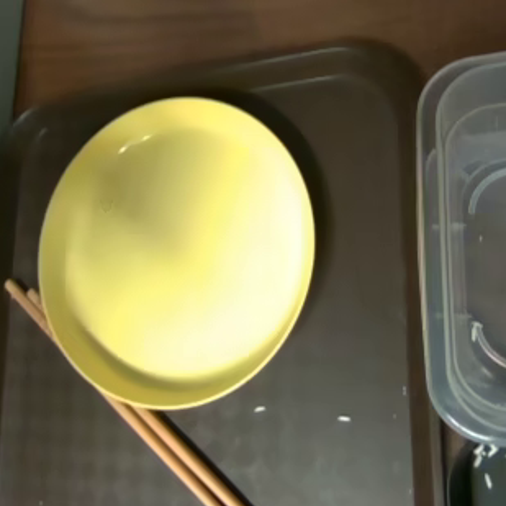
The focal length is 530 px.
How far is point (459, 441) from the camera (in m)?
0.258
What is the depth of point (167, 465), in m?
0.313
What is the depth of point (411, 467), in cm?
26.4
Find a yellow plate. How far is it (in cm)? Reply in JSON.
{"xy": [177, 246], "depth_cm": 33.3}
